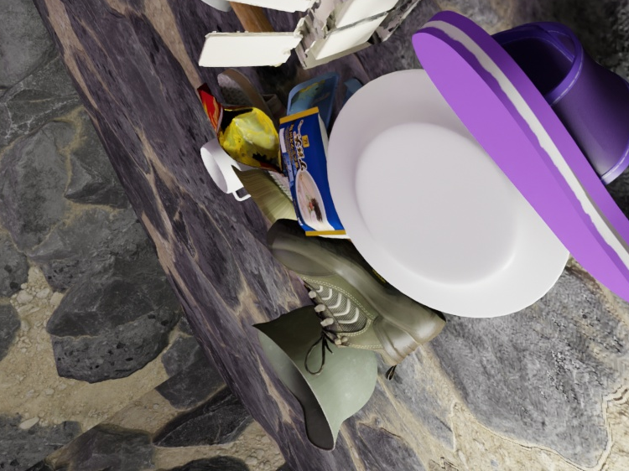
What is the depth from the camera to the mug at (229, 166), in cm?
128.5
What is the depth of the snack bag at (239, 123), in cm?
98.9
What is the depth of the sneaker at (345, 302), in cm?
92.9
